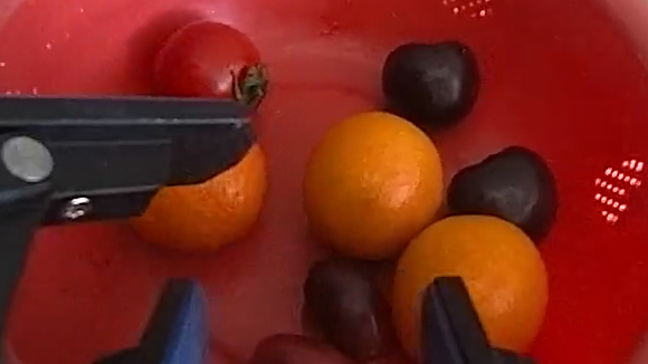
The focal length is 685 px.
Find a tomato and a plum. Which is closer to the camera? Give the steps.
Tomato: at (209, 60), depth ~ 19.2 cm
Plum: at (349, 304), depth ~ 15.9 cm
Depths: 15.9 < 19.2
Closer: plum
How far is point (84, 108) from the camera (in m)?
0.098
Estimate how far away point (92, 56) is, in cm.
19.3
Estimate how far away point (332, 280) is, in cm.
16.3
